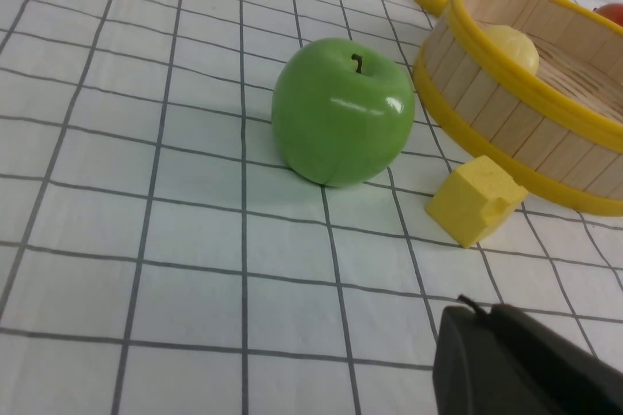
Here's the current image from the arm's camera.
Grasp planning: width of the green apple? 76 millimeters
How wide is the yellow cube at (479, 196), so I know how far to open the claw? 48 millimeters
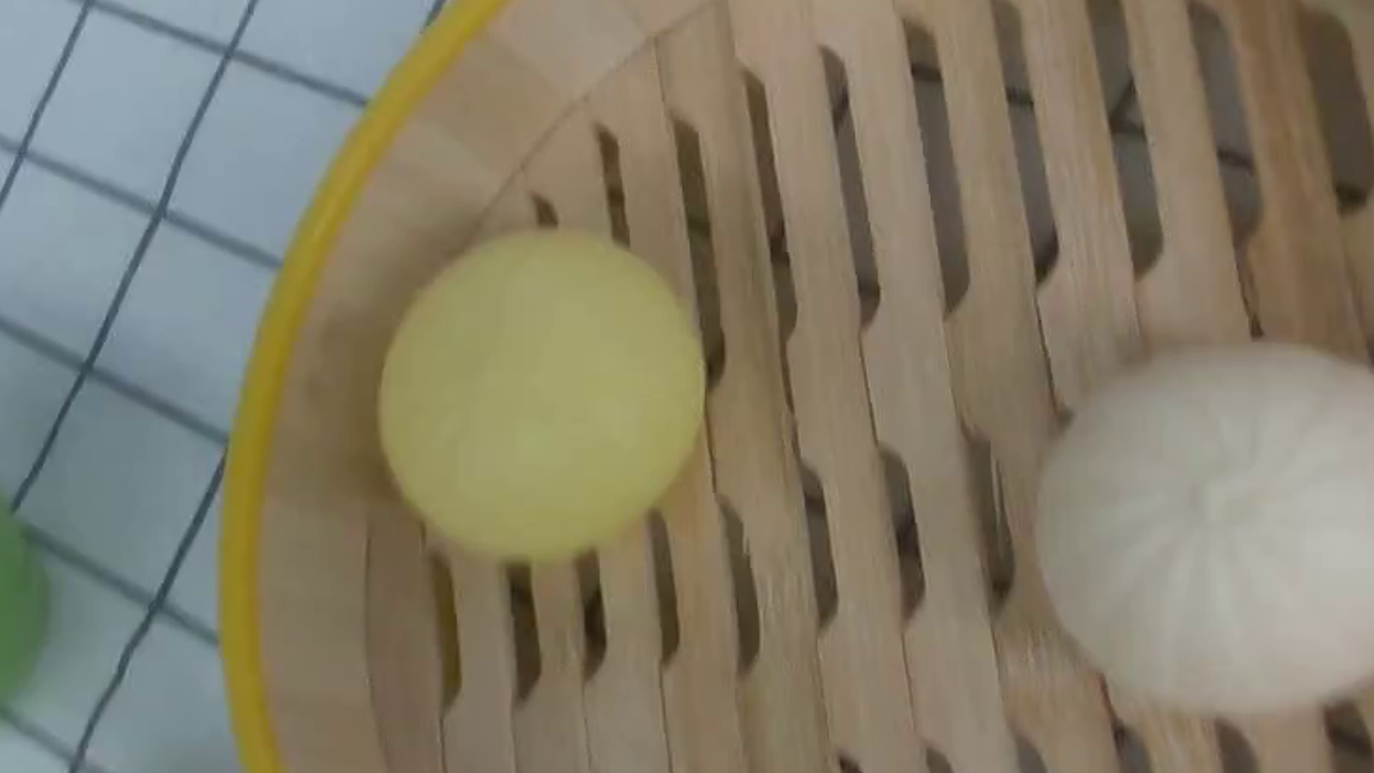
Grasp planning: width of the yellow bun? 51 millimeters
